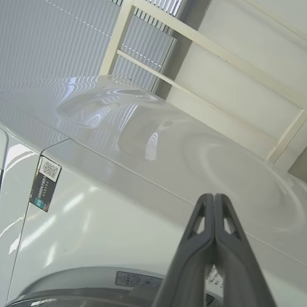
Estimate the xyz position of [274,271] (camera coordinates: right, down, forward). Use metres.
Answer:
(0.133, 0.133, 0.260)

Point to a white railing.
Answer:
(237,63)

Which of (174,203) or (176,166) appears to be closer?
(174,203)

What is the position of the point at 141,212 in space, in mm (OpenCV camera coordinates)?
(-12, 59, 262)

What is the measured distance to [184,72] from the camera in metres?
1.003

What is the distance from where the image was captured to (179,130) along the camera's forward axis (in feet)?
1.697

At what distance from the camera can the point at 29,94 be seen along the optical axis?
385 mm

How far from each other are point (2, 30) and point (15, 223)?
1.617 metres

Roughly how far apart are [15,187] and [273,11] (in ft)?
3.221

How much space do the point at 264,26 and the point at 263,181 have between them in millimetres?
698

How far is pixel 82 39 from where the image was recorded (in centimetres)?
143.8

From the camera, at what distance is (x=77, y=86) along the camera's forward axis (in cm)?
49.6

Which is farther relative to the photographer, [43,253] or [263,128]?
[263,128]

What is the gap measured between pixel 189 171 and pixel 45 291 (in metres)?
0.234

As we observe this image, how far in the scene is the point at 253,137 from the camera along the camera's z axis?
1039 millimetres

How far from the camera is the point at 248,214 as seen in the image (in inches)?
13.40

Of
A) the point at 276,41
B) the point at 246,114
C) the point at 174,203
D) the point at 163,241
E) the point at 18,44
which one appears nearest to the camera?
the point at 163,241

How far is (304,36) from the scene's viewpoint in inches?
32.83
